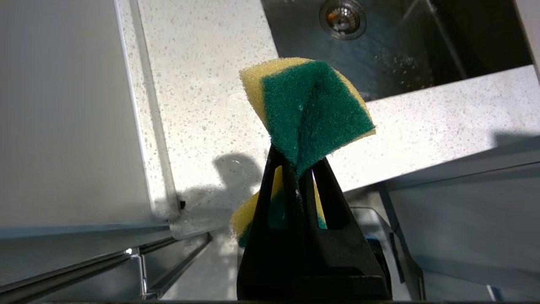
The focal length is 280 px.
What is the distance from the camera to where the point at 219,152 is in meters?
0.308

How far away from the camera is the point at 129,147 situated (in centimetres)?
23.6

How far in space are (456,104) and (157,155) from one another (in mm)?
371

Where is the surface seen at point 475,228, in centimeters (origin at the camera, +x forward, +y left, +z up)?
(72.5, -55.6, -19.3)

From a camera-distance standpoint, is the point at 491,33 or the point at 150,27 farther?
the point at 491,33

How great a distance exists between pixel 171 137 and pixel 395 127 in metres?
0.265

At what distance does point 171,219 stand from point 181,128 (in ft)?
0.329

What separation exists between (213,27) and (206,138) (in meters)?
0.148

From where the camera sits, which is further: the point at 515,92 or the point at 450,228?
the point at 450,228

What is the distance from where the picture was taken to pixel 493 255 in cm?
68.9

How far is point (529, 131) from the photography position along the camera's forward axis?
36.1cm

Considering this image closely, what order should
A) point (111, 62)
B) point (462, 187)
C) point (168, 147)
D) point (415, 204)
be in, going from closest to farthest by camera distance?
point (111, 62) → point (168, 147) → point (462, 187) → point (415, 204)

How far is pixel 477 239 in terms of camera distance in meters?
0.727

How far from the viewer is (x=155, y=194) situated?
10.14 inches

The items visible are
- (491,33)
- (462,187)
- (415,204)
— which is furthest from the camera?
(415,204)

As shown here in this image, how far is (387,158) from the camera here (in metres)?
0.324

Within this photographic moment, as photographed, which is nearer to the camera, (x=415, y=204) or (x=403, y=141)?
(x=403, y=141)

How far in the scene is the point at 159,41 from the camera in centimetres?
33.3

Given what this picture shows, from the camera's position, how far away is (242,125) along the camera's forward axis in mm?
319

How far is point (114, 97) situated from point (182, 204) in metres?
0.123

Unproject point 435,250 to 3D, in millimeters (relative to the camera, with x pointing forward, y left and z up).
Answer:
(891, -551, -307)

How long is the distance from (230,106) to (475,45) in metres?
0.578

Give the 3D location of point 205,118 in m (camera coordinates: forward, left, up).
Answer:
(0.318, 0.071, 0.044)
